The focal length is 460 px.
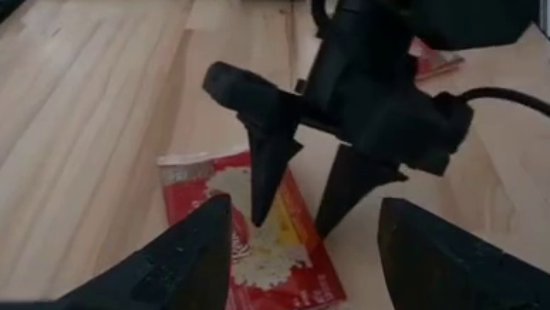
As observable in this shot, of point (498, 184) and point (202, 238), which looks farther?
point (498, 184)

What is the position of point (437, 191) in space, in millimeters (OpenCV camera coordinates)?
(136, 30, 389)

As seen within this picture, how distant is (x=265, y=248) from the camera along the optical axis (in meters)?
0.345

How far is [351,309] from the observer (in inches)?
12.19

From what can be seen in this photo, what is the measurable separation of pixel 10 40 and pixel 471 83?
555 mm

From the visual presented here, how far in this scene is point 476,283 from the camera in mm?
67

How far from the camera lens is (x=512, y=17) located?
0.232m

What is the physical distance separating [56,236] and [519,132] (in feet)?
1.388

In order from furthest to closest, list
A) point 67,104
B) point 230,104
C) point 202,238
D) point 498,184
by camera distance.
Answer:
point 67,104
point 498,184
point 230,104
point 202,238

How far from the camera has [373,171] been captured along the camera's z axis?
0.311 m

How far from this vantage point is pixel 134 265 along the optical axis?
70mm

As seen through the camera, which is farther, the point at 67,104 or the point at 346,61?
the point at 67,104

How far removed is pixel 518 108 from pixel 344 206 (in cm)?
26.1

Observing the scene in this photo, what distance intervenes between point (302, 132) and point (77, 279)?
0.756 feet

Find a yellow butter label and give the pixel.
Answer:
(289,226)

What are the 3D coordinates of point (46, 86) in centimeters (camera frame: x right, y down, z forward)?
(-24.8, -7.5, 49.2)

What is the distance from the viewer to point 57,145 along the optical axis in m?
0.423

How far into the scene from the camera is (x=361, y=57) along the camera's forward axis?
0.280 metres
